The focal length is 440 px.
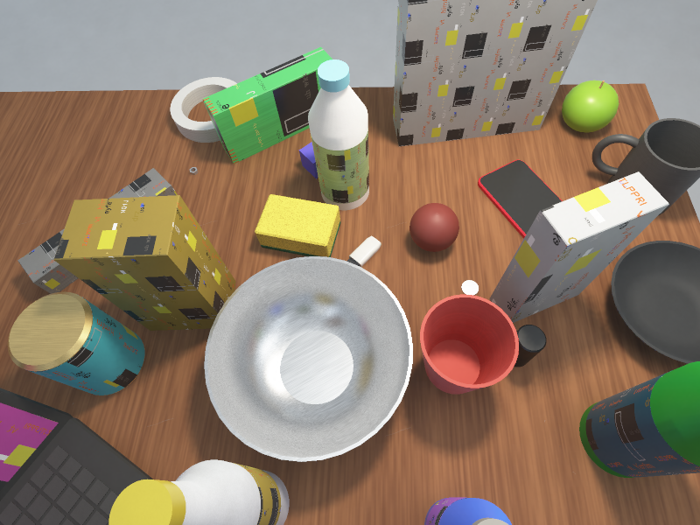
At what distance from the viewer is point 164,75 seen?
5.736 feet

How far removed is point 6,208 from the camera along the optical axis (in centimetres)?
59.3

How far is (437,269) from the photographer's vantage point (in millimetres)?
516

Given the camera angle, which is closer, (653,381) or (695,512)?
(653,381)

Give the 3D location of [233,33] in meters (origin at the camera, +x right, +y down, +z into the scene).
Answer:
(-0.494, -0.967, 1.852)

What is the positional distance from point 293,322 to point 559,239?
0.28 metres

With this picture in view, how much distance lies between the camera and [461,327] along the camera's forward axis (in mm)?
448

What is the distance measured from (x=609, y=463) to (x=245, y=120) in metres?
0.54

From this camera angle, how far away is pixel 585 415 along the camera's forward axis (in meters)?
0.42

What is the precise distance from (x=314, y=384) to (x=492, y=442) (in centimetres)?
18.4

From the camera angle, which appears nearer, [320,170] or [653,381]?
[653,381]

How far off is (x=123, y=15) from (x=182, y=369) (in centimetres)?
208.8

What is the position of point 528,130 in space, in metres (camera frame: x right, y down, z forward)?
(0.248, -0.183, 0.607)

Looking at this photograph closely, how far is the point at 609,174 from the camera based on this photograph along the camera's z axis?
544 millimetres

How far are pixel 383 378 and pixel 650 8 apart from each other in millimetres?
2139

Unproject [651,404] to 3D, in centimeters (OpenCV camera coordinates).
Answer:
(21.7, 10.2, 31.5)

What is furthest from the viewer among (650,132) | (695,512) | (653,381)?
(650,132)

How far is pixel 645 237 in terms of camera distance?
52.2cm

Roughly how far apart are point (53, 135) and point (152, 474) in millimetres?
521

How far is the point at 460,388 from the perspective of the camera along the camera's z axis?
15.16 inches

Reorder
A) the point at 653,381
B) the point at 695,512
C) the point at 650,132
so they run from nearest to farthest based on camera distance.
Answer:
the point at 653,381 → the point at 695,512 → the point at 650,132

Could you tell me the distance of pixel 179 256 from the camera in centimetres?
36.8
